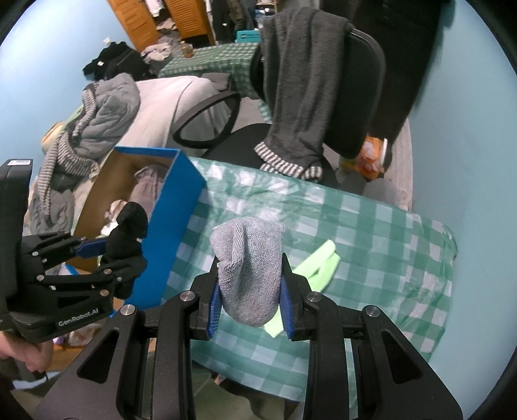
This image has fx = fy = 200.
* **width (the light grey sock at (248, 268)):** 3.2 cm
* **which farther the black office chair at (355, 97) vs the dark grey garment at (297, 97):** The dark grey garment
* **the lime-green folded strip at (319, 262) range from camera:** 29.7 cm
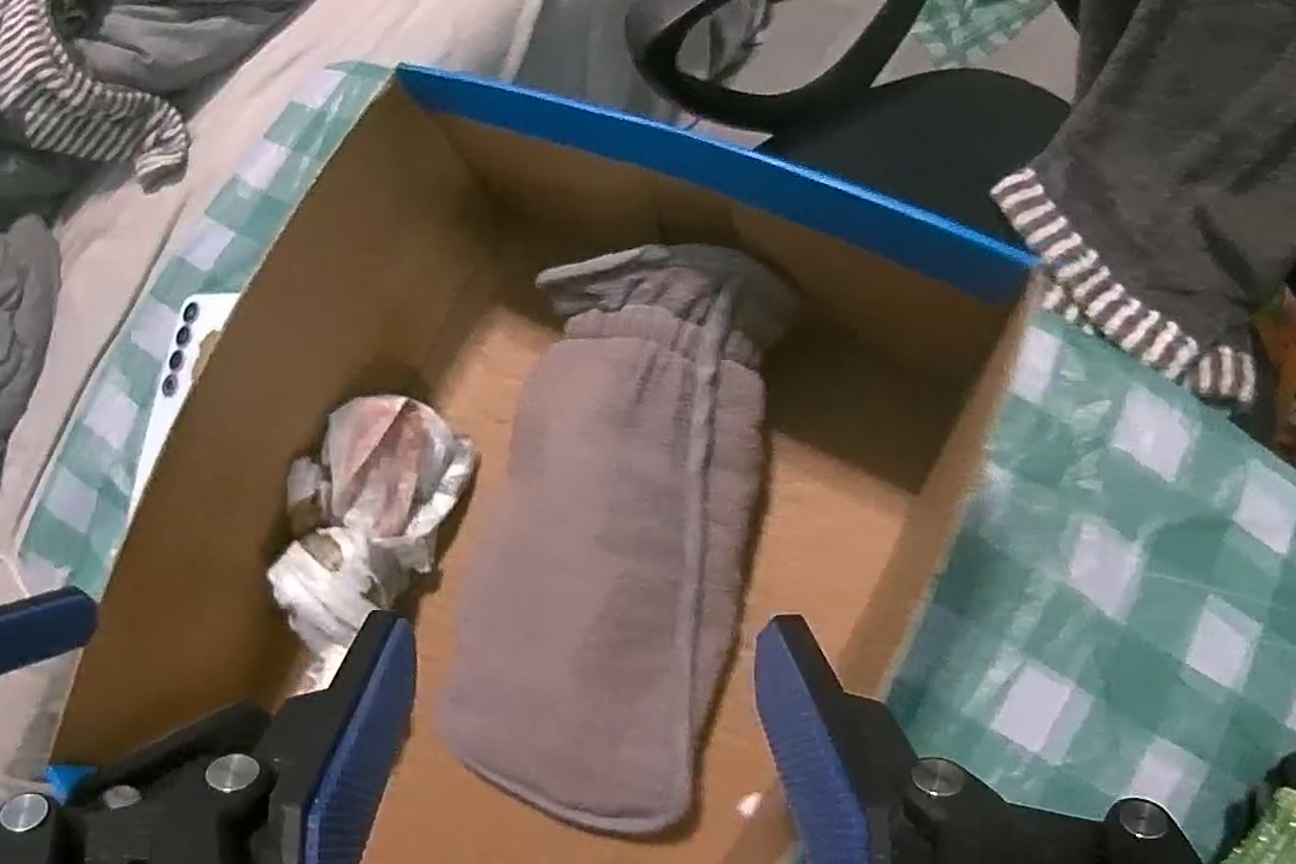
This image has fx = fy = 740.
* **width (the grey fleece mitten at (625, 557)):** 9.2 cm
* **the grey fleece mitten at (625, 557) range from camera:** 24.0 cm
